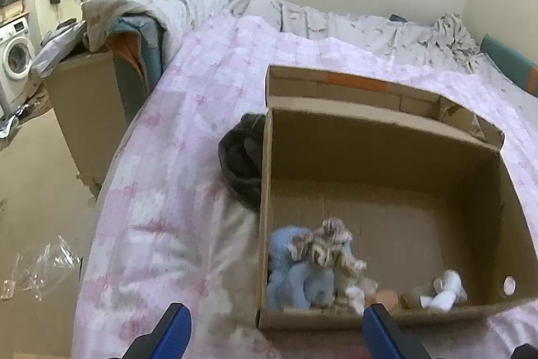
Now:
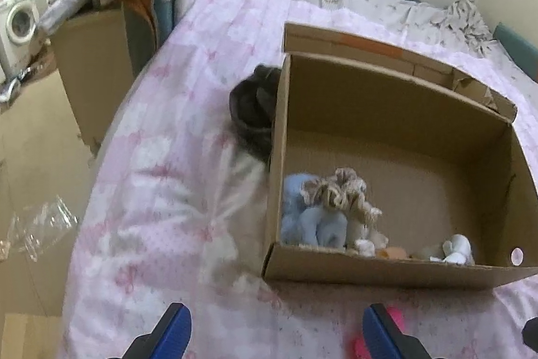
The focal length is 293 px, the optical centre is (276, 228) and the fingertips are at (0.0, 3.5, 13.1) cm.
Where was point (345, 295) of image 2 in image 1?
[337, 341]
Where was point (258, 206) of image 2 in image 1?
[250, 259]
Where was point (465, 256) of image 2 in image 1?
[455, 293]
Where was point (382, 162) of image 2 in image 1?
[371, 205]
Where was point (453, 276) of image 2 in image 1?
[440, 319]
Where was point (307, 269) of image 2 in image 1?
[296, 324]
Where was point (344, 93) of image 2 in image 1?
[328, 143]
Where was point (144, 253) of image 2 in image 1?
[145, 309]
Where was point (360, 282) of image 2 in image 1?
[350, 327]
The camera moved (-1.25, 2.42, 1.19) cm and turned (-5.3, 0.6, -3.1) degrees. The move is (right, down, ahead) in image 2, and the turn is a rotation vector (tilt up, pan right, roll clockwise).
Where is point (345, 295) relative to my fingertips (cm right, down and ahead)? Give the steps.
In image 1: (337, 341)
Lens distortion: too large to triangulate
Estimated depth: about 24.4 cm
Right of the camera: about 6.0 cm
Down from the camera: about 5.8 cm
From the fingertips = (right, down, depth) - fingertips = (6.0, 5.8, 24.4) - (0.0, 3.5, 13.1) = (6.0, 2.3, 11.3) cm
Is that point where the fingertips would close? no
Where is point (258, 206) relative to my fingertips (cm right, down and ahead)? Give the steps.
In image 1: (250, 259)
Lens distortion: small
With the camera's turn undone = (250, 259) rotated by (5.3, -0.6, 3.1) degrees = (246, 230)
Disparity in y = 230 - 206 = 24 px
Pixels from centre = 230 - 228 = 2 px
Depth = (focal length * move down - pixels from centre * move ahead) / disparity = (293 * 2.42 - 2 * 1.19) / 24 = (709.06 - 2.38) / 24 = 706.68 / 24 = 29.4 cm
Right of the camera = (x - centre x) * depth / focal length = (258 - 276) * 29.4 / 293 = -1.8 cm
Down from the camera = (y - centre y) * depth / focal length = (206 - 228) * 29.4 / 293 = -2.2 cm
From the fingertips = (right, down, depth) - fingertips = (-1.8, -2.2, 29.4) - (0.0, 3.5, 13.1) = (-1.8, -5.7, 16.3) cm
Is that point where the fingertips would close? no
